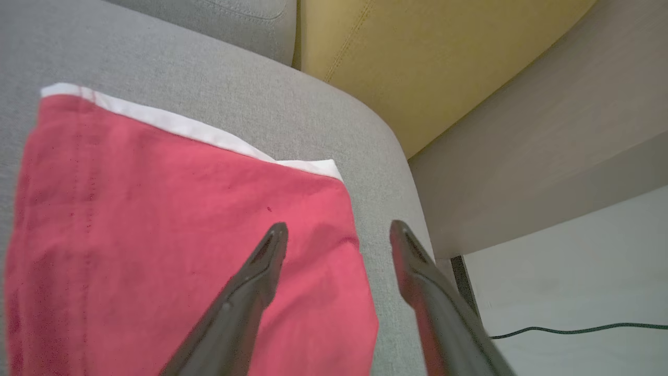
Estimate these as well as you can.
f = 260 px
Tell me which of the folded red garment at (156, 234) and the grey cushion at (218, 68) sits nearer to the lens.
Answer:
The folded red garment.
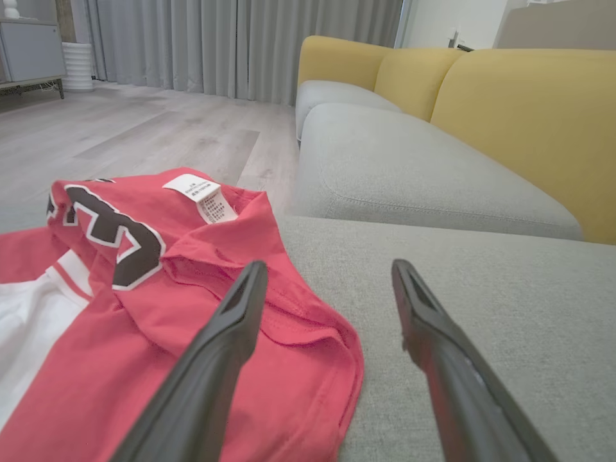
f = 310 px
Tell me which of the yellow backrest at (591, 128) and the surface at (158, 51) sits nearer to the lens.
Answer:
The yellow backrest at (591, 128).
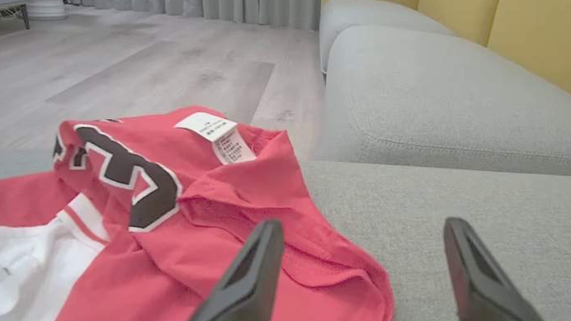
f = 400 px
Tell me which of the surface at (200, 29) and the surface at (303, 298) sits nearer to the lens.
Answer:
The surface at (303, 298).
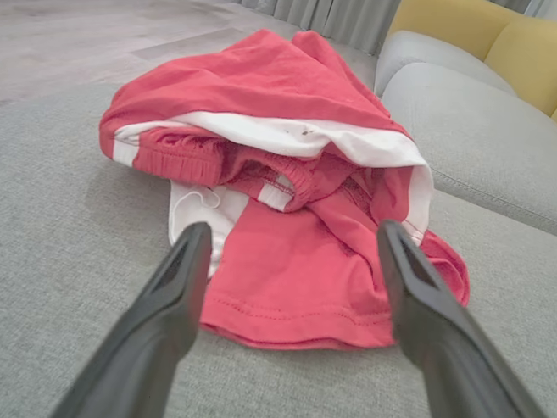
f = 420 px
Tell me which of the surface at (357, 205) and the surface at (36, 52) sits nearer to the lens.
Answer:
The surface at (357, 205).
